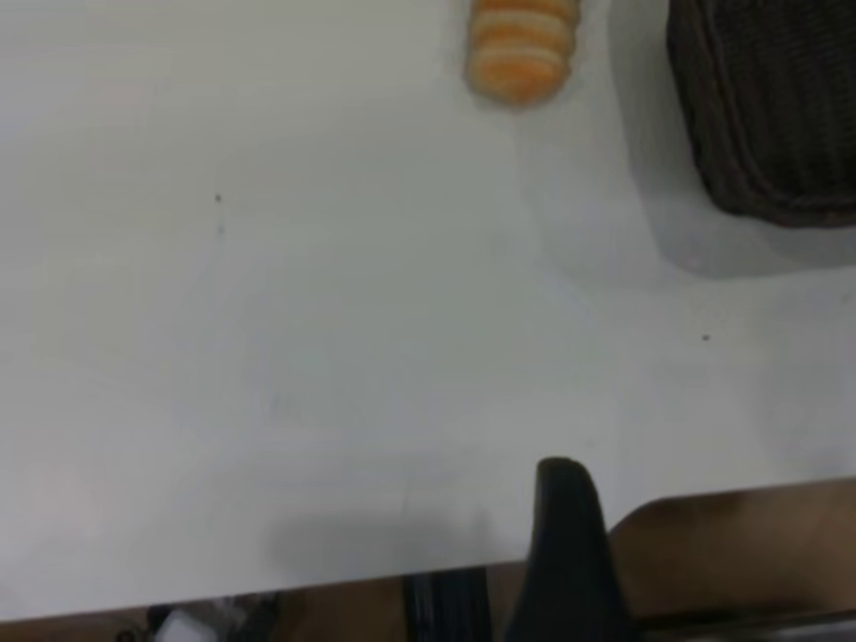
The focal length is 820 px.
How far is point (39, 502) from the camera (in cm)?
46.1
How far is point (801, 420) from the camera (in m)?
0.473
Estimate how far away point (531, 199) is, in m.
0.498
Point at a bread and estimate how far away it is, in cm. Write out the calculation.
Pixel: (520, 47)
Edge pixels: (467, 53), (573, 53)
Size in the image = 573 - 467 = 106 px
Actual size ≈ 6.2 cm
Depth = focal length * actual size / size in the image = 820 * 6.2 / 106 = 48.0 cm
